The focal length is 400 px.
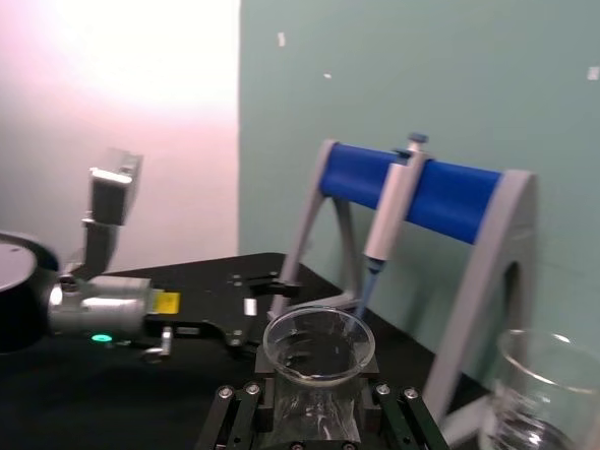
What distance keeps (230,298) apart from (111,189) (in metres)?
0.161

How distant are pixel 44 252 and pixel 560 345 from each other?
0.487 m

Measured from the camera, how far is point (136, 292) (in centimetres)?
34.5

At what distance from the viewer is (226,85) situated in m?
1.015

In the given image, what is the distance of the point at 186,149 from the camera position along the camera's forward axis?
40.09 inches

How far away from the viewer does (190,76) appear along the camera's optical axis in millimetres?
972

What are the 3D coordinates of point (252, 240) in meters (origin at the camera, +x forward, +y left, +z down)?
(1.061, 0.125, 0.041)

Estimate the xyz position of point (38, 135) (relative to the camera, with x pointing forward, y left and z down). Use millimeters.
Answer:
(876, 579, -198)

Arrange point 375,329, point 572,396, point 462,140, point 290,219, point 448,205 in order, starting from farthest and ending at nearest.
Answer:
point 290,219
point 375,329
point 462,140
point 448,205
point 572,396

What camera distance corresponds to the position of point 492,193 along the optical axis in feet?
1.164

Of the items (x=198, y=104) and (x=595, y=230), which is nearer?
(x=595, y=230)

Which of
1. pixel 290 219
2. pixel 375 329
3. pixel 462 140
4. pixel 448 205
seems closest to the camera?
pixel 448 205

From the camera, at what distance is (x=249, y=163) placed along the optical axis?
103.1 centimetres

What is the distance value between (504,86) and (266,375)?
0.419 meters

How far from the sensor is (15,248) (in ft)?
1.099

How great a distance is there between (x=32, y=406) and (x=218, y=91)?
0.805 metres

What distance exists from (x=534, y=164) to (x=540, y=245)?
3.33 inches

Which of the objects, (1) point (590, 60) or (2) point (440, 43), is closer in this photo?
(1) point (590, 60)

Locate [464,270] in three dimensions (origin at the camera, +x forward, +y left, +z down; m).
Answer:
(0.500, -0.206, 0.057)

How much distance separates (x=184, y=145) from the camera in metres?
1.012

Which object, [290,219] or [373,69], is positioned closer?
[373,69]

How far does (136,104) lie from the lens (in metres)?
0.939

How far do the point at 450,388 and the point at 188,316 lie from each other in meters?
0.243
